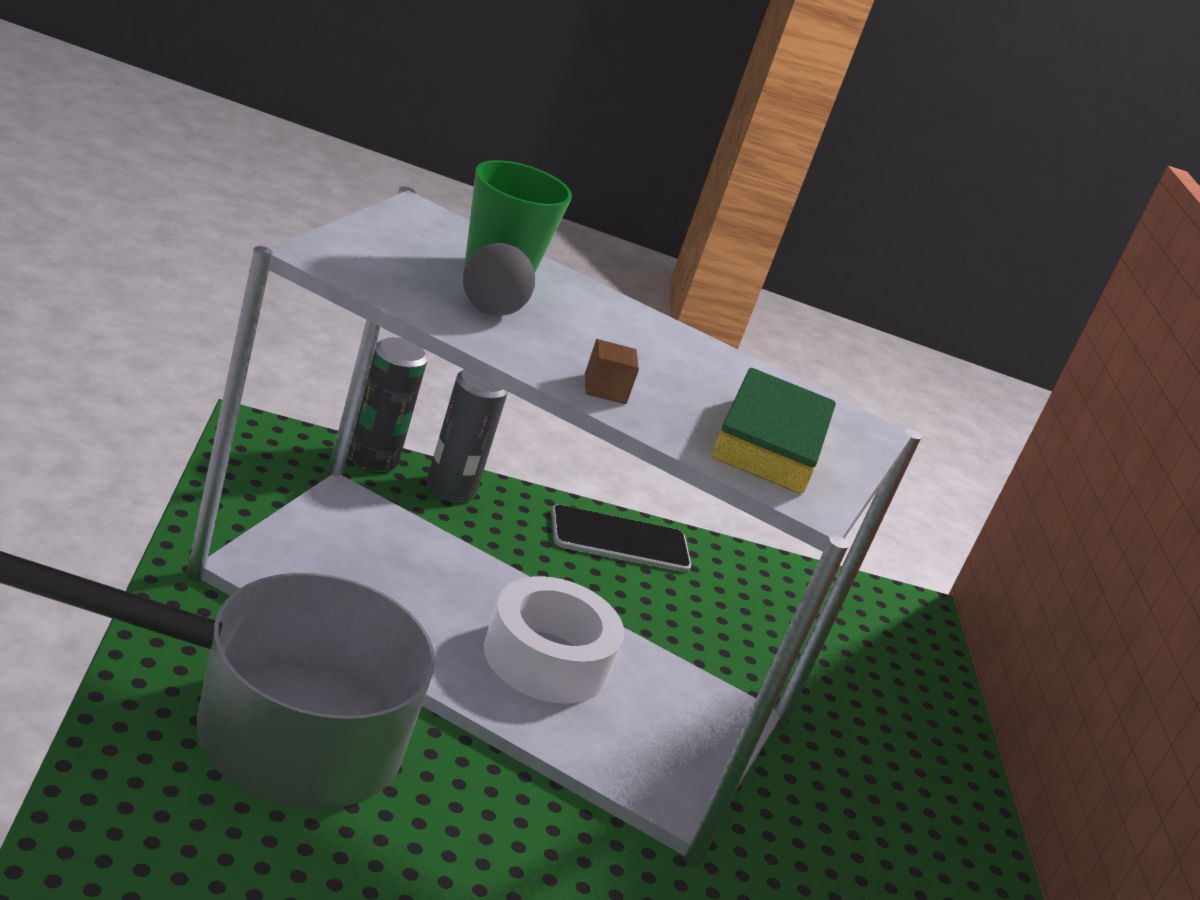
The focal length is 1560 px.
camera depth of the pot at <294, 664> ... 1.30 meters
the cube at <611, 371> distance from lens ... 1.16 meters
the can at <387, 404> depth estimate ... 1.55 meters
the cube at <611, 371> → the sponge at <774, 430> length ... 0.13 meters
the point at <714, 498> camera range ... 3.29 meters
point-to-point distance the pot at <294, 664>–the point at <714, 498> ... 2.05 meters
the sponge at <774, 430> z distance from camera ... 1.15 meters
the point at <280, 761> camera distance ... 1.15 meters
